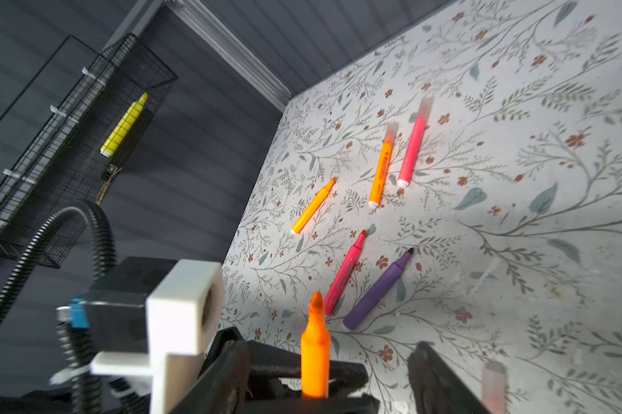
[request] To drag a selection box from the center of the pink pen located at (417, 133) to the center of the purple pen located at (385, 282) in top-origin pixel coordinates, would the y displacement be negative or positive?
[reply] Positive
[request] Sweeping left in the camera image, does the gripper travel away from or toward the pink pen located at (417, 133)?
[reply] Away from
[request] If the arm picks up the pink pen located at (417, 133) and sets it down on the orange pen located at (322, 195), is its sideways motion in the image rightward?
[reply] No
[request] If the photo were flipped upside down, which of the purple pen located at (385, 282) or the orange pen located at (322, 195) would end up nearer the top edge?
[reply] The purple pen
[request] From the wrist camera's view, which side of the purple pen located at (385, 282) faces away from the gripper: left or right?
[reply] Right
